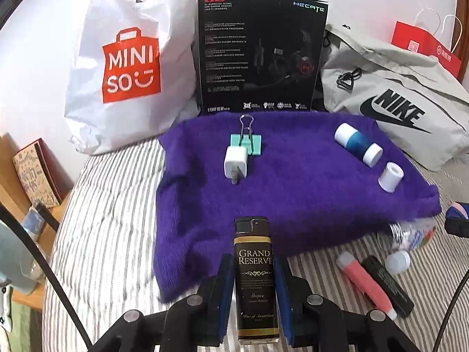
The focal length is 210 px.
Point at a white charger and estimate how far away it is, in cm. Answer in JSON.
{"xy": [236, 154], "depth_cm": 23.8}
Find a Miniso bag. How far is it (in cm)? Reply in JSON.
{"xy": [133, 79], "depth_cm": 20.1}
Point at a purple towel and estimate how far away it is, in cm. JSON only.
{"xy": [318, 195], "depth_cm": 23.9}
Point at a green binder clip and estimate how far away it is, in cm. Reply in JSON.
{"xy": [246, 139], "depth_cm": 26.8}
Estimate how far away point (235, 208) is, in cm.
22.3
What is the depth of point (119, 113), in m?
0.23
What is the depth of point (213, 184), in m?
0.24
